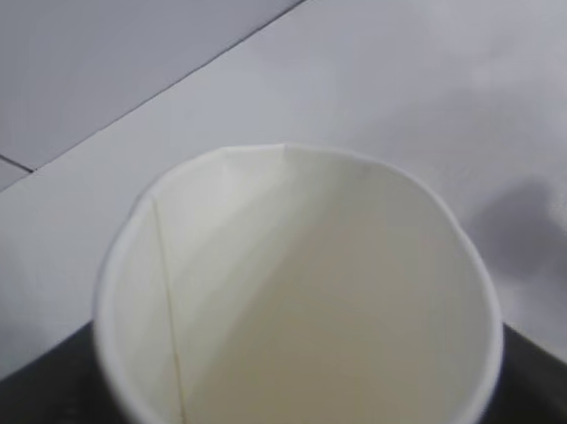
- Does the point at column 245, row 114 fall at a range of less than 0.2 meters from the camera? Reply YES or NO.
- NO.
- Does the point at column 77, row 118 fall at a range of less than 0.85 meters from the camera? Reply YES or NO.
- YES.
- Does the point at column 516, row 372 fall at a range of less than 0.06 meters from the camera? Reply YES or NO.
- NO.
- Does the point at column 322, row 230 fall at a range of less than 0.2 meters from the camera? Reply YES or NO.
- YES.
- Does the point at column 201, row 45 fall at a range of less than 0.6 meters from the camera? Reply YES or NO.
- YES.
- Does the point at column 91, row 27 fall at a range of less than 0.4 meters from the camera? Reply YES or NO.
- YES.
